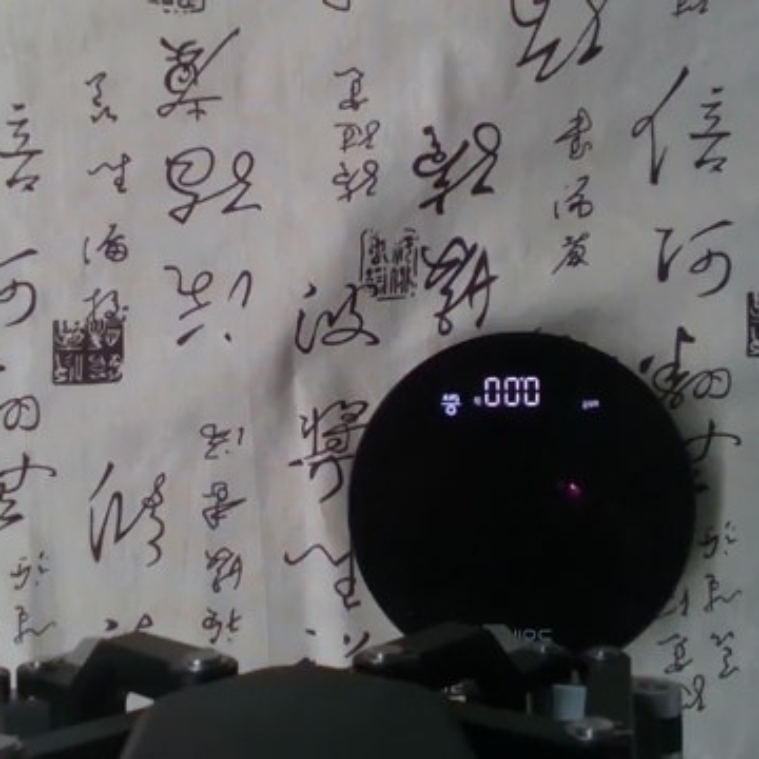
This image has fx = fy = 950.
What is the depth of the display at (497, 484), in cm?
40.0
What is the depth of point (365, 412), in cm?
42.0
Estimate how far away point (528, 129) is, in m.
0.411
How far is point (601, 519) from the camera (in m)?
0.402
